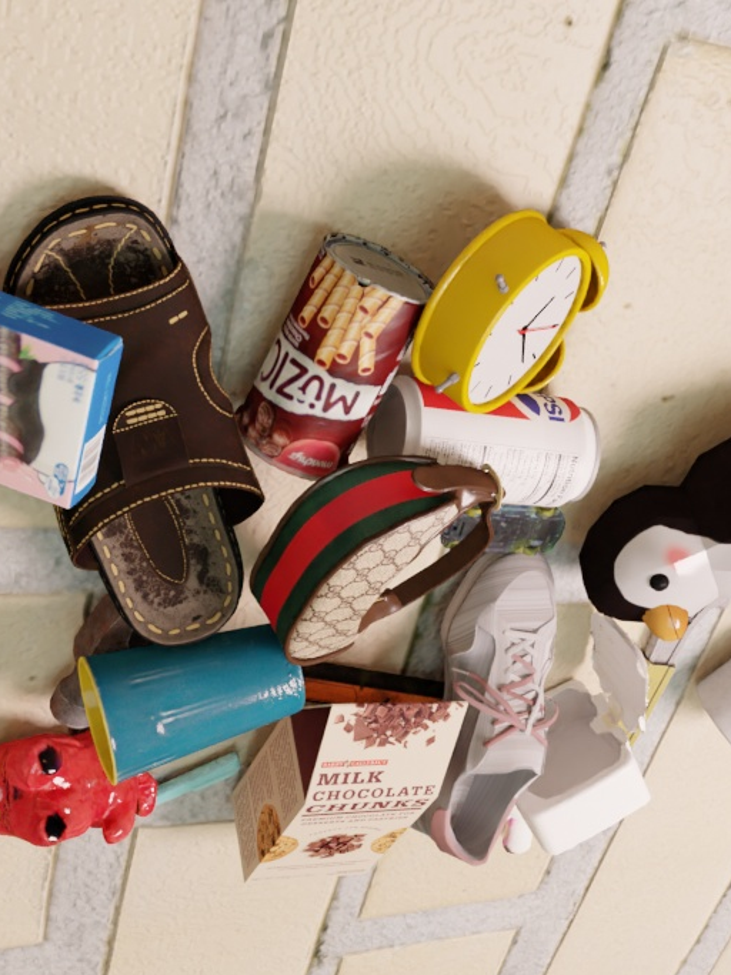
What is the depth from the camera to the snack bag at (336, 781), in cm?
90.0
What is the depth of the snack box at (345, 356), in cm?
72.7
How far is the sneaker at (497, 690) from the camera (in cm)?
91.6
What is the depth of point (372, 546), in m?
0.741
